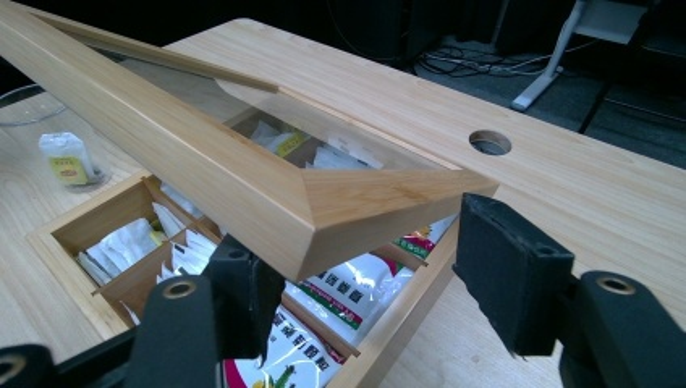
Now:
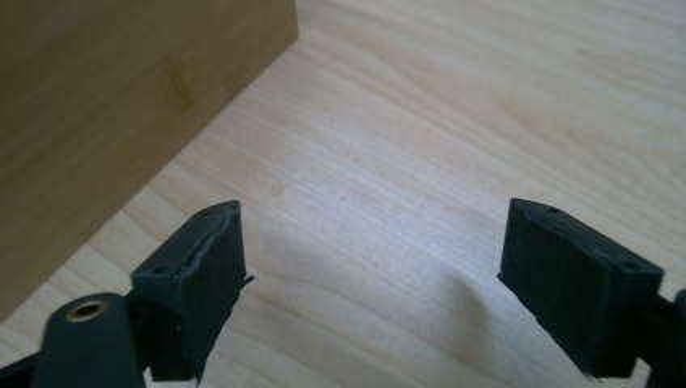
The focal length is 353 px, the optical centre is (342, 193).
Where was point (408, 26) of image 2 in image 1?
hidden
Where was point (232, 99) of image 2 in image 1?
[439, 296]
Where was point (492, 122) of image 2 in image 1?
hidden
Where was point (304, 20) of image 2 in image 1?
hidden
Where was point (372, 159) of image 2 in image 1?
hidden
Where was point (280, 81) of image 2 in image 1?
[463, 286]
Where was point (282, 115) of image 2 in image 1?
[468, 310]
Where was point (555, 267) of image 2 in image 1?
on the gripper
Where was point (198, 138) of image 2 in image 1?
[425, 320]
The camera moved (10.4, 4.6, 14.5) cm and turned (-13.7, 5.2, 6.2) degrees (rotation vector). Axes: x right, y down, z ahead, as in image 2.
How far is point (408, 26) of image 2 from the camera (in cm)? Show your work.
Match in image 1: hidden, so can't triangulate
Estimated depth ~ 18.0 cm
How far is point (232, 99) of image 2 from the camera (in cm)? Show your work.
Match in image 1: (439, 296)
Lens distortion: small
With the camera's turn undone = (439, 296) rotated by (13.7, -5.2, -6.2) degrees = (408, 199)
Shift in x = 408 - 232 = 176 px
Pixels from centre = 408 - 342 = 66 px
Depth = (focal length * move right - pixels from centre * move ahead) / shift = (353 * 10.4 - 66 * 14.5) / 176 = (3671.2 - 957) / 176 = 2714.2 / 176 = 15.4 cm
